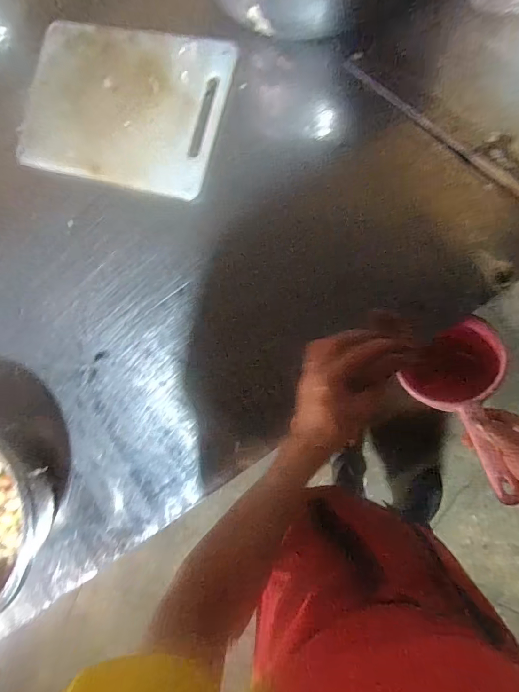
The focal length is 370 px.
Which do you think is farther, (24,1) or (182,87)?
(24,1)

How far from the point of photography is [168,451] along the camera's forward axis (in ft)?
1.835

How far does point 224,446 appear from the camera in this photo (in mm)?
564

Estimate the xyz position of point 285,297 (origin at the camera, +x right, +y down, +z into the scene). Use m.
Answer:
(0.043, -0.080, 0.608)

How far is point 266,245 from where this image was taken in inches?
23.45

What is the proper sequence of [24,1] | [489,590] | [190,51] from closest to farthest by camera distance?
1. [190,51]
2. [24,1]
3. [489,590]

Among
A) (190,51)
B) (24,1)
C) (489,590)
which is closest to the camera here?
(190,51)

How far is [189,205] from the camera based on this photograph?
1.855 ft

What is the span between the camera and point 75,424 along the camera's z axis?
58.1 centimetres

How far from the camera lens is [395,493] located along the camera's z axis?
1.252 meters

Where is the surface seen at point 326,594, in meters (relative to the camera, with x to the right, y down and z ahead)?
(0.080, 0.299, 0.440)

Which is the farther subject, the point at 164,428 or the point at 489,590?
the point at 489,590

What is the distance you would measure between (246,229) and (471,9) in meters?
0.388

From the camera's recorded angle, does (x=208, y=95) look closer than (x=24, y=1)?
Yes

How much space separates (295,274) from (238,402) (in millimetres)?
229

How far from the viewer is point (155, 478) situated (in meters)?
0.561

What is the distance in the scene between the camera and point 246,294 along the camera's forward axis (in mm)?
600

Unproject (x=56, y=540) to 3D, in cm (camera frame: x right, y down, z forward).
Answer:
(-32.8, 31.5, 59.2)

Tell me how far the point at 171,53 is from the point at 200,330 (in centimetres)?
42.0

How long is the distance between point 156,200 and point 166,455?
0.399 m

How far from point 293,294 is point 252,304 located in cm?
6.9

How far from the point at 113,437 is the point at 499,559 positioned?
48.33 inches

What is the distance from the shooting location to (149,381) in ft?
1.871
